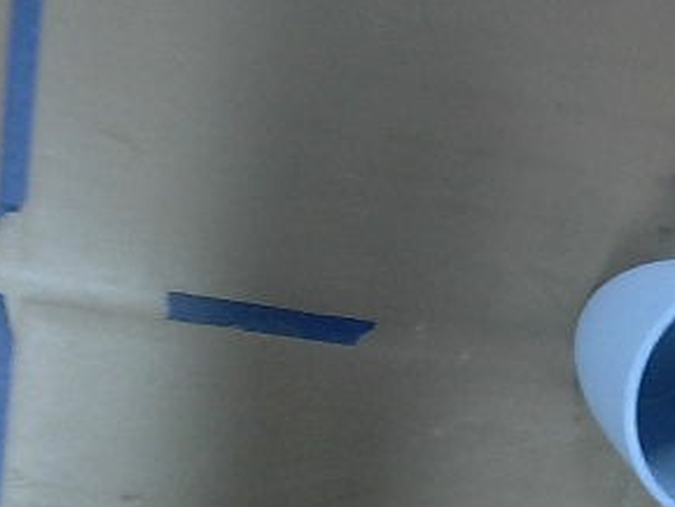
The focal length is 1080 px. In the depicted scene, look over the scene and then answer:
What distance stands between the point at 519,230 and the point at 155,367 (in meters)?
0.14

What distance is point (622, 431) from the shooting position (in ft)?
1.00

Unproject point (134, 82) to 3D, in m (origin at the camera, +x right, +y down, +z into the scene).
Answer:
(-0.069, -0.058, 0.387)

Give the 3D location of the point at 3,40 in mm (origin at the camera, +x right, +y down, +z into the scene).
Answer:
(-112, -71, 385)

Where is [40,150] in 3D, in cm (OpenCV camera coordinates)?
(-10.2, -3.5, 38.9)

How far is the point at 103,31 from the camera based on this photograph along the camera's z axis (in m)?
0.39

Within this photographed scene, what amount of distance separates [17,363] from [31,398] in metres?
0.01

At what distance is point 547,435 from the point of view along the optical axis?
406 mm

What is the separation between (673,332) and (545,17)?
0.13 m

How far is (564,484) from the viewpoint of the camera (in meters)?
0.41

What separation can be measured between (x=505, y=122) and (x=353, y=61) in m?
0.06

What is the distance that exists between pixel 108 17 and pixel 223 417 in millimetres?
145

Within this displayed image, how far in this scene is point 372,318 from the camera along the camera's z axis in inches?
15.71

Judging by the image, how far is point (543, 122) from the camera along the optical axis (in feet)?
1.29

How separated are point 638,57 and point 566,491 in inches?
6.51

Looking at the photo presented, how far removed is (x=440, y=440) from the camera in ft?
1.33

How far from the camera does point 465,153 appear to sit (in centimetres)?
39.4

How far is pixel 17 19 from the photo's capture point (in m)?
0.38
